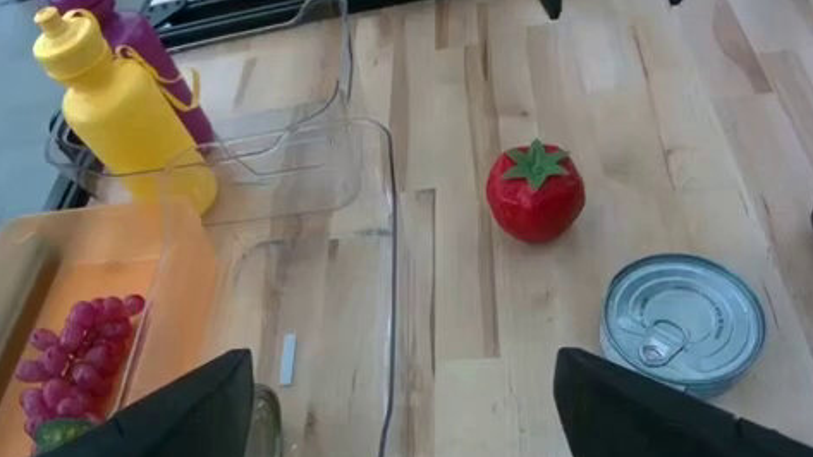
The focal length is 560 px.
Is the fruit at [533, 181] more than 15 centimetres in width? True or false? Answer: False
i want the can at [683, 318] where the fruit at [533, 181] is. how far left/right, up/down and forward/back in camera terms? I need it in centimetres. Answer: Left 7.4 centimetres; up 8.7 centimetres; forward 4.3 centimetres
